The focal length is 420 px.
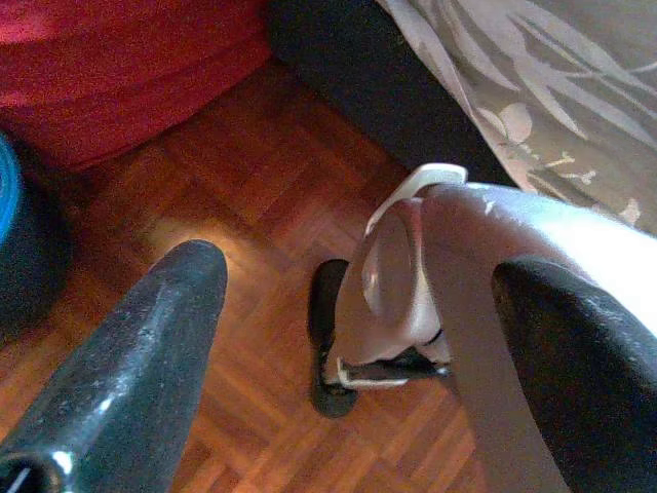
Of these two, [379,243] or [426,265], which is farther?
[379,243]

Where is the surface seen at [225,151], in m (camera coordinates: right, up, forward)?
(-0.142, 0.126, 0.555)

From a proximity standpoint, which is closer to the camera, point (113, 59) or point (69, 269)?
point (113, 59)

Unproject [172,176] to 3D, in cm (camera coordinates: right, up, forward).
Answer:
(-20.7, 9.1, 54.0)

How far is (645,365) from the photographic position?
60mm

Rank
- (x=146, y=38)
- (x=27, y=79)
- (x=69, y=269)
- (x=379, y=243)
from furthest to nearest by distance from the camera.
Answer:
1. (x=69, y=269)
2. (x=146, y=38)
3. (x=27, y=79)
4. (x=379, y=243)

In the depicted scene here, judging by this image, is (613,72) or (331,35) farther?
(331,35)

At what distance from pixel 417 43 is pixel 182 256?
322mm

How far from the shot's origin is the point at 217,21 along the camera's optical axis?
432mm

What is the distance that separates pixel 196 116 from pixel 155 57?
14.2 centimetres

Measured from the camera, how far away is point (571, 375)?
0.072m

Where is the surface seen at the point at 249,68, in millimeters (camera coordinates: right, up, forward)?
(-106, 235, 544)

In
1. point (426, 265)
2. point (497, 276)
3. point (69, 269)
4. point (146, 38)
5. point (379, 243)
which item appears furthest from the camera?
point (69, 269)

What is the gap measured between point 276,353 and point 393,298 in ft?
1.142

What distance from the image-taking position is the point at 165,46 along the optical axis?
0.407m

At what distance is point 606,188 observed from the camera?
12.90 inches

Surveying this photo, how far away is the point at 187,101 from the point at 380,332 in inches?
15.70

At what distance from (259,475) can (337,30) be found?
0.529 metres

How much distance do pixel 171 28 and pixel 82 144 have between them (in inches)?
6.55

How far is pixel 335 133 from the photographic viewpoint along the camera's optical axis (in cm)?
58.3

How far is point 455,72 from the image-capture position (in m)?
0.335

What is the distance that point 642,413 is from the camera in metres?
0.057

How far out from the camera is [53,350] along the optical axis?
0.492 metres
